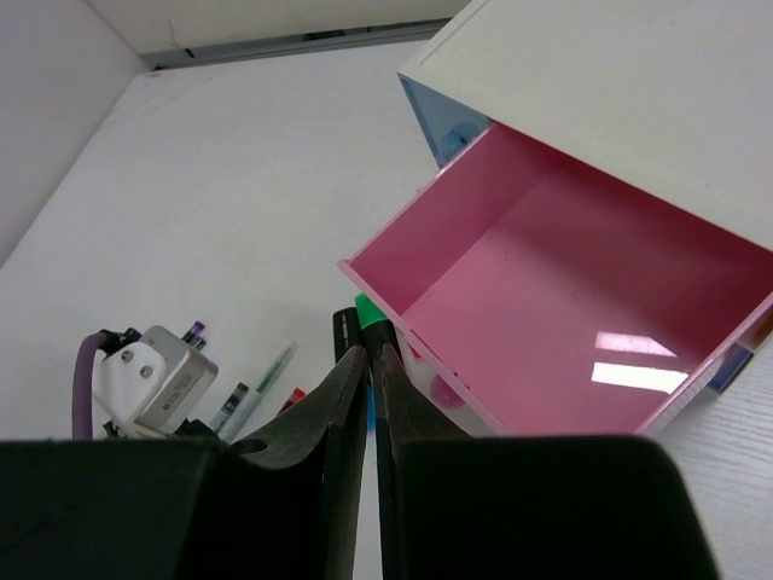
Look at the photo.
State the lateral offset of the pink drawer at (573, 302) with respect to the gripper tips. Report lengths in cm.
Right: 10.5 cm
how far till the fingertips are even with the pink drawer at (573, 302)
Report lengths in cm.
8.0 cm
